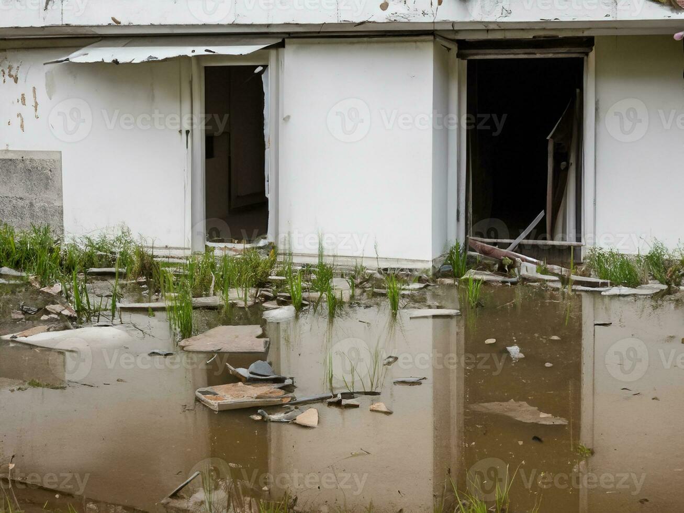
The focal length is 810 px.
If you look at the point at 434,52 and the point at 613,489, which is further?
the point at 434,52

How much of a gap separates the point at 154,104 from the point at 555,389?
6.29 metres

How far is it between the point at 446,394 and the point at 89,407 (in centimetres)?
223

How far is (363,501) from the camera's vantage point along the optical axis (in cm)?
374

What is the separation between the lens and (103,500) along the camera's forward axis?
375 centimetres

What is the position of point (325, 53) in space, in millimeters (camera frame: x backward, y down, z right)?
(-9008, -2266, -187)

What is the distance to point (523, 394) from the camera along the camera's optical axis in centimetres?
516

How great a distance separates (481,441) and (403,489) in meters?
0.72

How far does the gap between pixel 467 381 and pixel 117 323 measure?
3115mm

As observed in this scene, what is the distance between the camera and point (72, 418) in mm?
4742

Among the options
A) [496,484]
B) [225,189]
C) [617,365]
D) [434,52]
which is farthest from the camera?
[225,189]

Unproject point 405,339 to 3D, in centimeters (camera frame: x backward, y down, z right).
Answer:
(-655, 67, 52)

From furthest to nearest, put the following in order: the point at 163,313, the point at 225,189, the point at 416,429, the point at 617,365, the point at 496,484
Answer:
the point at 225,189
the point at 163,313
the point at 617,365
the point at 416,429
the point at 496,484

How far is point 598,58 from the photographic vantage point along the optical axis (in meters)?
9.20

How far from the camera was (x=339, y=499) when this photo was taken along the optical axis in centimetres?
376

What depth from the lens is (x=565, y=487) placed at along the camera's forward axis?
385cm

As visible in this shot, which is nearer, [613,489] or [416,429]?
[613,489]

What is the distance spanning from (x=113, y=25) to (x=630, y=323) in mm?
6354

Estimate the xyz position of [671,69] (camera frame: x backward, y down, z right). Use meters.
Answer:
(-9.00, -2.08, 3.67)

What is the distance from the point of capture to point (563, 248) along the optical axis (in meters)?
10.2

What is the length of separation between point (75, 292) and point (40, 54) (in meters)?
4.35

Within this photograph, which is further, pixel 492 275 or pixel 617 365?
pixel 492 275

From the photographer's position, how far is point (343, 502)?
373 cm
